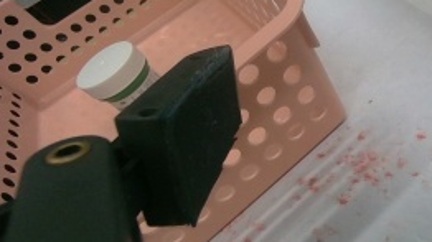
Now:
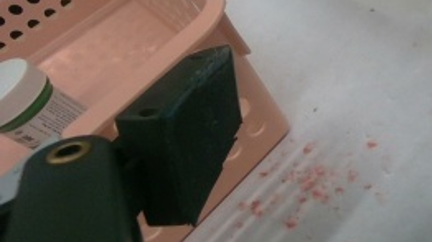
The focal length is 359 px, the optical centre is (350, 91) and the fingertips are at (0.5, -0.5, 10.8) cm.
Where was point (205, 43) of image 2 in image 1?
[284, 37]
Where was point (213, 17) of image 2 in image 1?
[293, 14]
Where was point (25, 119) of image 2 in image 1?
[128, 92]
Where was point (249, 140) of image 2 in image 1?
[311, 124]
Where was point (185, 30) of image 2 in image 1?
[268, 25]
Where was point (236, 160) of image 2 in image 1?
[298, 140]
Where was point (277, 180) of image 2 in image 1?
[333, 161]
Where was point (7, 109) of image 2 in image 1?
[116, 83]
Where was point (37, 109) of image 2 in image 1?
[138, 85]
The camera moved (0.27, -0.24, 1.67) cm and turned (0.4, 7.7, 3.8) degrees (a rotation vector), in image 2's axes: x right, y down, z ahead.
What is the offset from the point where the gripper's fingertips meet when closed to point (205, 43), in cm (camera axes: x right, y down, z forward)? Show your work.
Same point in image 1: (284, 37)
Lens distortion: small
With the camera's turn undone = (284, 37) rotated by (-0.4, -7.7, -3.8) degrees = (229, 44)
Shift in x = 229 − 205 = 24 px
Pixels from centre = 229 − 350 = -121 px
Depth = (focal length × move right − pixels from centre × move ahead) ÷ shift = (359 × 0.27 − (-121) × 1.67) ÷ 24 = (96.93 − (-202.07)) ÷ 24 = 299 ÷ 24 = 12.5 cm
Right of the camera = (x − centre x) × depth ÷ focal length = (205 − 350) × 12.5 ÷ 359 = -5.0 cm
Down from the camera = (y − centre y) × depth ÷ focal length = (43 − 91) × 12.5 ÷ 359 = -1.7 cm
From the fingertips = (right, down, depth) − fingertips = (-5.0, -1.7, 12.5) − (0.5, -0.5, 10.8) = (-5.5, -1.2, 1.7) cm
If I closed now, would that point be between the fingertips? no
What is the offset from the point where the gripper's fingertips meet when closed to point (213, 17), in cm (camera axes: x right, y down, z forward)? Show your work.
Same point in image 1: (293, 14)
Lens distortion: small
With the camera's turn undone = (293, 14) rotated by (-0.4, -7.7, -3.8) degrees = (237, 20)
Shift in x = 237 − 213 = 24 px
Pixels from centre = 237 − 350 = -113 px
Depth = (focal length × move right − pixels from centre × move ahead) ÷ shift = (359 × 0.27 − (-113) × 1.67) ÷ 24 = (96.93 − (-188.71)) ÷ 24 = 285.64 ÷ 24 = 11.9 cm
Right of the camera = (x − centre x) × depth ÷ focal length = (213 − 350) × 11.9 ÷ 359 = -4.5 cm
Down from the camera = (y − centre y) × depth ÷ focal length = (17 − 91) × 11.9 ÷ 359 = -2.5 cm
From the fingertips = (right, down, depth) − fingertips = (-4.5, -2.5, 11.9) − (0.5, -0.5, 10.8) = (-5.0, -2.0, 1.1) cm
If I closed now, would that point be between the fingertips? no
